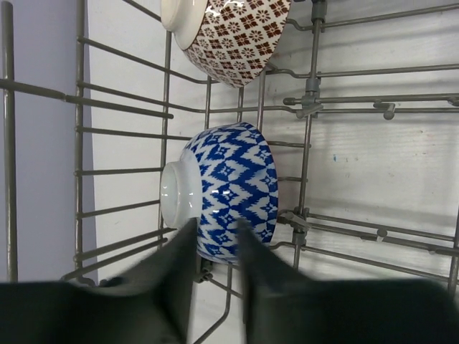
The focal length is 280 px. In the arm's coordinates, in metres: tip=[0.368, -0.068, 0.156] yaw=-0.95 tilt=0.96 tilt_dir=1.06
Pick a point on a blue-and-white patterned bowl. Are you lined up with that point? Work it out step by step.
Blue-and-white patterned bowl: pixel (229, 190)
Going straight down, the gripper lands at: (296, 199)
Error right in the picture: about -0.007 m
Error up in the picture: about 0.015 m
Picture right, in the arm's axes = (cos(yaw), sin(yaw)) = (cos(-0.95), sin(-0.95)) = (0.582, -0.813)
Picture up, in the arm's axes = (-sin(yaw), cos(yaw)) = (0.813, 0.582)
Move = error right * picture right + error up * picture up = -0.007 * (0.582, -0.813) + 0.015 * (0.813, 0.582) = (0.008, 0.014) m
Target = tip + move = (0.368, -0.068) + (0.008, 0.014) = (0.376, -0.054) m
Length of the move = sqrt(0.008^2 + 0.014^2) = 0.016 m
Lined up (within 0.02 m)? 0.016 < 0.02, so yes
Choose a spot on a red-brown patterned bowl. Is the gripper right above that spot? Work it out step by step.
Red-brown patterned bowl: pixel (233, 32)
Going straight down, the gripper lands at: (296, 199)
Error right in the picture: about -0.008 m
Error up in the picture: about 0.114 m
Picture right, in the arm's axes = (cos(yaw), sin(yaw)) = (cos(-0.95), sin(-0.95)) = (0.582, -0.813)
Picture up, in the arm's axes = (-sin(yaw), cos(yaw)) = (0.813, 0.582)
Move = error right * picture right + error up * picture up = -0.008 * (0.582, -0.813) + 0.114 * (0.813, 0.582) = (0.088, 0.073) m
Target = tip + move = (0.368, -0.068) + (0.088, 0.073) = (0.456, 0.005) m
Length of the move = sqrt(0.088^2 + 0.073^2) = 0.114 m
Lined up (within 0.02 m)? 0.114 >= 0.02, so no
